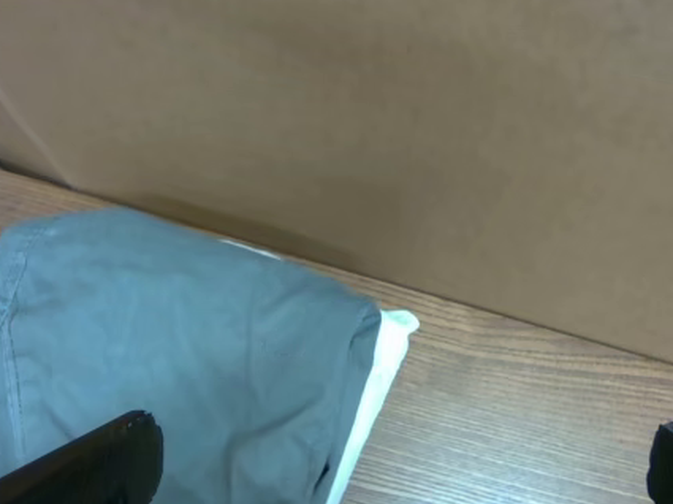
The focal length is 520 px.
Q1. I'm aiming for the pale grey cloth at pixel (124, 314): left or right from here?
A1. Left.

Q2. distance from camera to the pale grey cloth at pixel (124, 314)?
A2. About 12 inches.

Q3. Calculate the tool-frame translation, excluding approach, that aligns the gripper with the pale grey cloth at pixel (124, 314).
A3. Left 7 inches and down 4 inches.

